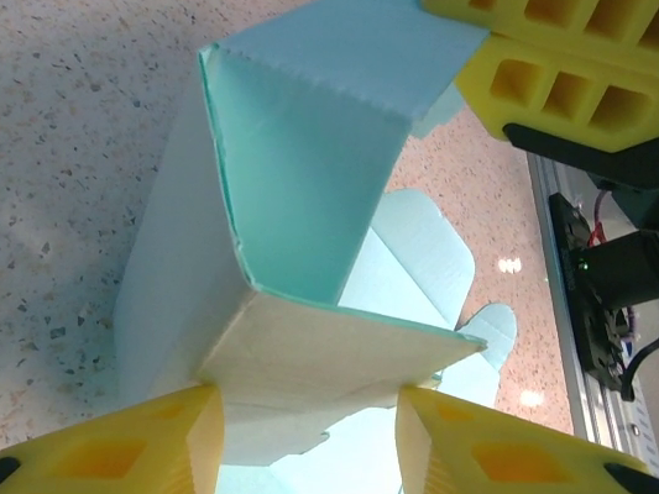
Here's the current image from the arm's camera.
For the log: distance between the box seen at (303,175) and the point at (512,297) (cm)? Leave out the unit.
32.6
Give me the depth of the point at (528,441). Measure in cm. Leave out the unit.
7.1
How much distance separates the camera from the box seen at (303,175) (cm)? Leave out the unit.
8.1
